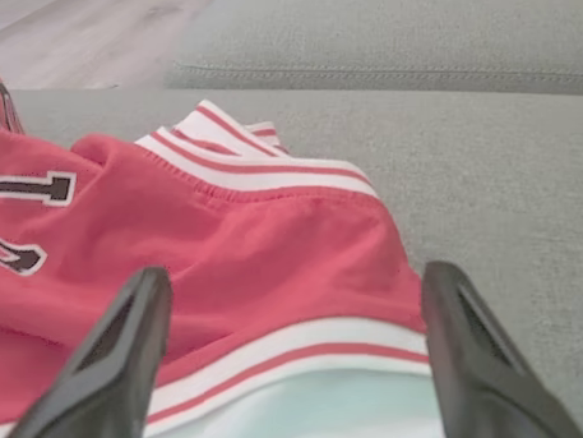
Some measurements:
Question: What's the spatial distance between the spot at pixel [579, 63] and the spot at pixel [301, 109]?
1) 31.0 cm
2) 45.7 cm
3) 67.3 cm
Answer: 1)

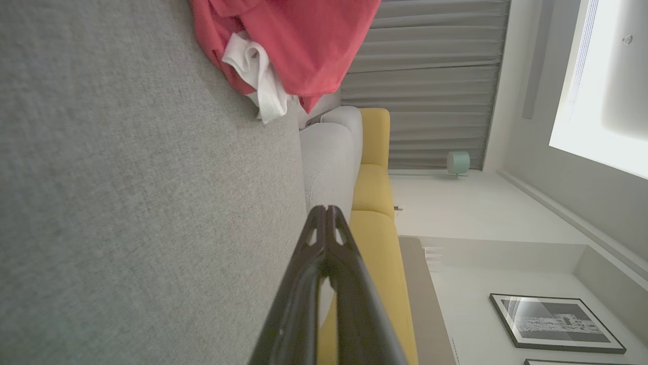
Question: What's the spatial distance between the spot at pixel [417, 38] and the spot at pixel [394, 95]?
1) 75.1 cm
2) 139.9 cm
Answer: 1)

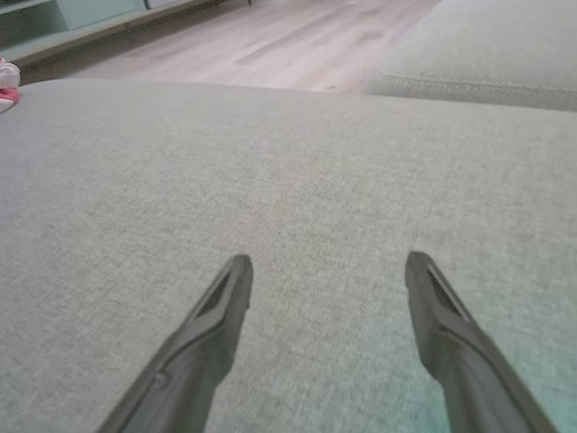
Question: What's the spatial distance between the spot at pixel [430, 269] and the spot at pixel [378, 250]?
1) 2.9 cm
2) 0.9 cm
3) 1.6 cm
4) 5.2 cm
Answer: 4)

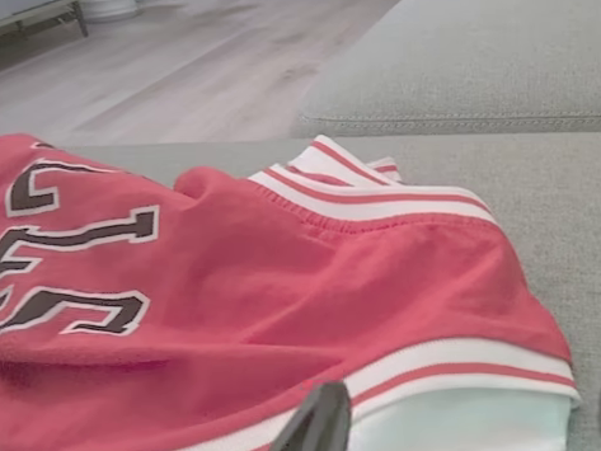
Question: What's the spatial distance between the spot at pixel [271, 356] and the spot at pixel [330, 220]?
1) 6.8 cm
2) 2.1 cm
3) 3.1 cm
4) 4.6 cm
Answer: 1)

